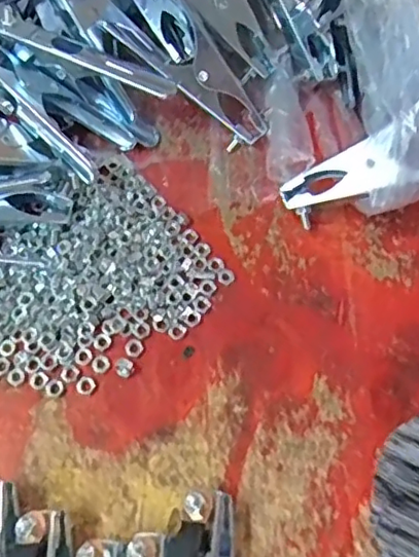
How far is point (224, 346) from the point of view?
397 millimetres

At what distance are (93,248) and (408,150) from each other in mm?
204

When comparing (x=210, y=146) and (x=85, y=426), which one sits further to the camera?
(x=210, y=146)

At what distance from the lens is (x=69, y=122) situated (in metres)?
0.42

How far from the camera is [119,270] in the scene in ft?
1.30

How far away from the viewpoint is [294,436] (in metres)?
0.38

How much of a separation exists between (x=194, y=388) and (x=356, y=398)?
0.312ft

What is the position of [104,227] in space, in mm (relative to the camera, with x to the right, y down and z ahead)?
(-70, -34, 406)

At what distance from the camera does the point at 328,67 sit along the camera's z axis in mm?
435

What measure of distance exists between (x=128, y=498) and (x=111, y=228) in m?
0.16

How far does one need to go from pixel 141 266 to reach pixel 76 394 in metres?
0.09

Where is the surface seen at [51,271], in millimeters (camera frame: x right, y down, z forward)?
(-101, -5, 393)

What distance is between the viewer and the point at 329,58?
0.43m

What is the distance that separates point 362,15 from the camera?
1.297 feet

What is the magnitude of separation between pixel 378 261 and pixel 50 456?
23.6cm

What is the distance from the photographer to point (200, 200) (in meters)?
0.42

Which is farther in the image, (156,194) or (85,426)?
(156,194)

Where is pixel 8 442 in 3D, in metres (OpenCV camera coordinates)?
(-0.117, 0.093, 0.374)

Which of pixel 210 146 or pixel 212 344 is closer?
pixel 212 344

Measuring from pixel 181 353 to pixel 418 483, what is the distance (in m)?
0.17

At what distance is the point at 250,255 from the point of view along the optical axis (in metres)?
0.42
